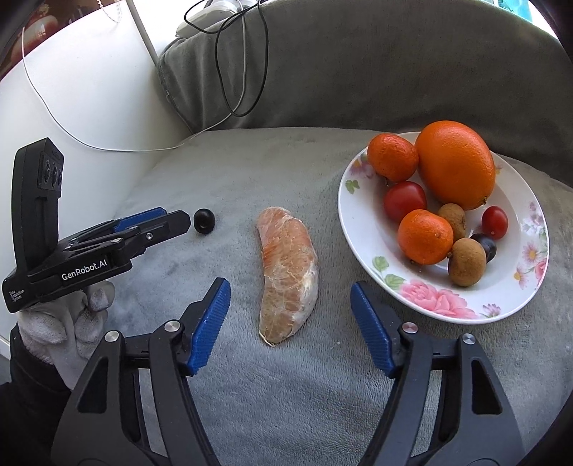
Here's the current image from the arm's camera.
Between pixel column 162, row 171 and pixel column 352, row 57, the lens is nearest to pixel column 352, row 57.
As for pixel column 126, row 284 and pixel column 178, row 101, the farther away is pixel column 178, row 101.
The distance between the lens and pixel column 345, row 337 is 11.8 cm.
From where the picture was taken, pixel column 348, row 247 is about 15.8 cm away.
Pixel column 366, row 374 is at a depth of 9.9 cm.
